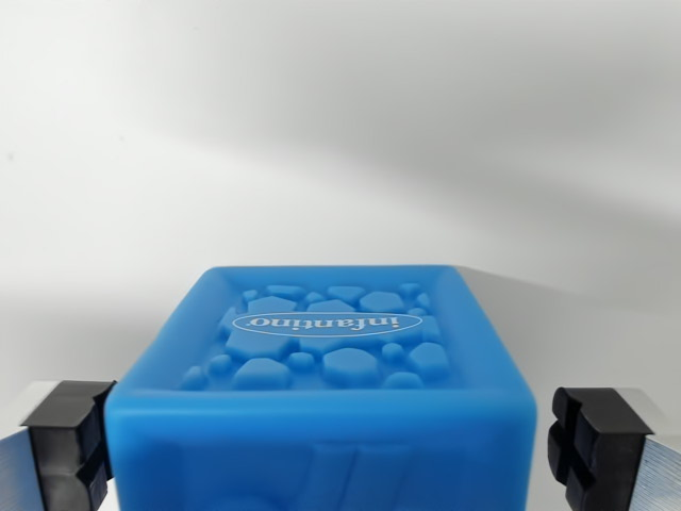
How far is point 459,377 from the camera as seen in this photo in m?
0.076

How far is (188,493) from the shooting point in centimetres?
7.2

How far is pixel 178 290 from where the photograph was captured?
119 millimetres

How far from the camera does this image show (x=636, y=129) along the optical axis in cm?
10.9

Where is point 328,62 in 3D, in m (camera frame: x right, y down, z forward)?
(-0.004, -0.038, 0.106)

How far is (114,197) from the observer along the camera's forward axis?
11.3cm

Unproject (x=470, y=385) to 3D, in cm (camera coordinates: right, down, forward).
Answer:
(1.7, 1.8, 7.4)

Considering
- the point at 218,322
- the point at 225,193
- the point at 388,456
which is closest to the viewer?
the point at 388,456

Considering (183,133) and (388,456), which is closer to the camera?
(388,456)

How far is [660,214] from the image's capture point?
0.114 meters

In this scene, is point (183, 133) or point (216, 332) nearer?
point (216, 332)

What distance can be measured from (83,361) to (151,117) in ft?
0.189

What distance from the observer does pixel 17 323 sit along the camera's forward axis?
0.121 meters

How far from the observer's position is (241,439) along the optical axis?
0.229 feet

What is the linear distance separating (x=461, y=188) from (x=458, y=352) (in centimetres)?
4.2

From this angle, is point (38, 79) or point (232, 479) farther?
point (38, 79)

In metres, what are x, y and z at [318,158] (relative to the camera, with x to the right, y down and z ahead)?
(-0.006, -0.020, 0.111)

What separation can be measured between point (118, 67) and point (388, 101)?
0.053 meters

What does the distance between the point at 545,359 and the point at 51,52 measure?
0.398 feet

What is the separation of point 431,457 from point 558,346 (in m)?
0.063

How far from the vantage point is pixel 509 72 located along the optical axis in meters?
0.106

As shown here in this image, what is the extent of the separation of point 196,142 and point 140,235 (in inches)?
0.93

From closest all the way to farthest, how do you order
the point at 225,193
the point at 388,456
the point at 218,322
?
the point at 388,456 < the point at 218,322 < the point at 225,193
